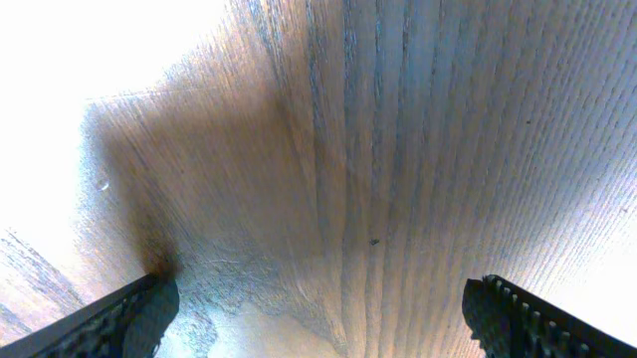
pixel x=183, y=105/pixel x=410, y=215 closer to camera: Pixel x=183, y=105.
viewer distance to pixel x=318, y=136: 8.0 centimeters.
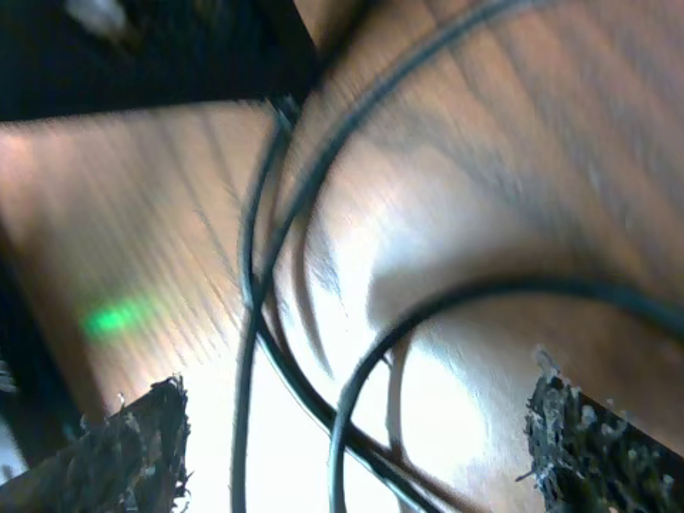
pixel x=624, y=476/pixel x=29, y=425 closer to camera: Pixel x=624, y=476.
viewer distance to pixel x=358, y=446: 13.4 centimeters.
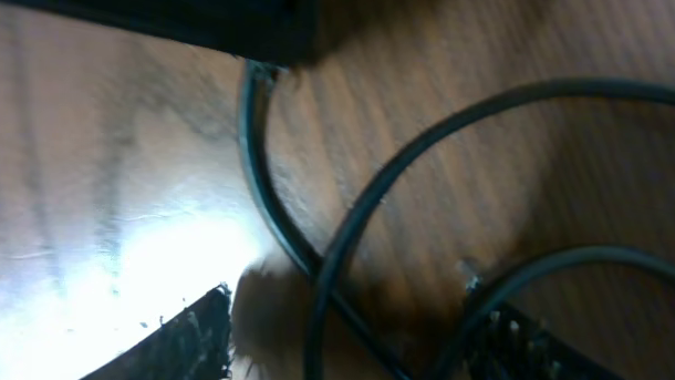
viewer distance to pixel x=459, y=7: 9.8 centimeters.
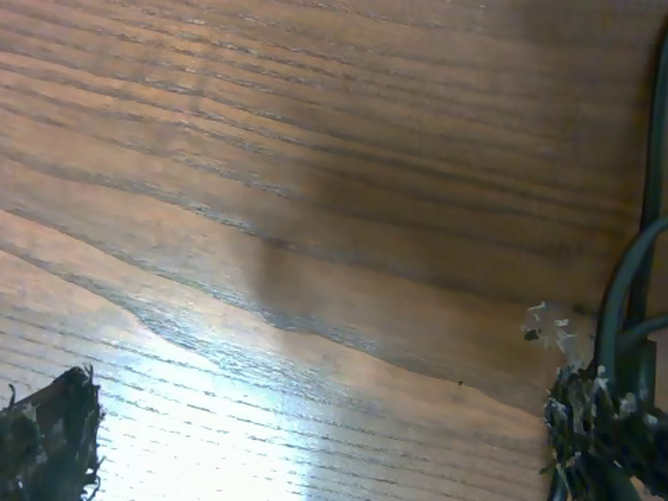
viewer distance to pixel x=352, y=249: 15.5 centimeters.
